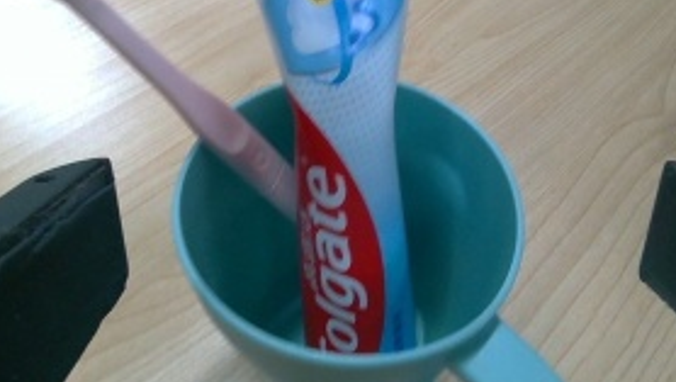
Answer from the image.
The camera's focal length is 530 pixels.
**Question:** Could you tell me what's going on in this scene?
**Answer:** A teal mug with a handle sits on a light wood-grain surface, holding a Colgate toothpaste tube and a pink toothbrush. Dark gripper fingers are visible at the left and right edges of the picture.

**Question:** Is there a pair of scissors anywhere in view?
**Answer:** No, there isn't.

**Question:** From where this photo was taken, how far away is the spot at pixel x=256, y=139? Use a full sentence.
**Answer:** From where the picture was taken, the spot at pixel x=256, y=139 is about 14.7cm away.

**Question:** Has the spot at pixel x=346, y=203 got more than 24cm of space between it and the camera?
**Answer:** no

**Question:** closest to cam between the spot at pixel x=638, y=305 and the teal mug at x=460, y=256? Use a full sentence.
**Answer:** Measured from the camera, the closer of the spot at pixel x=638, y=305 and the teal mug at x=460, y=256 is the teal mug at x=460, y=256.

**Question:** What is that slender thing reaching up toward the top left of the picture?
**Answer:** It is a pink toothbrush.

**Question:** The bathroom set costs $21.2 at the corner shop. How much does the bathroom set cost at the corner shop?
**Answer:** $21.2

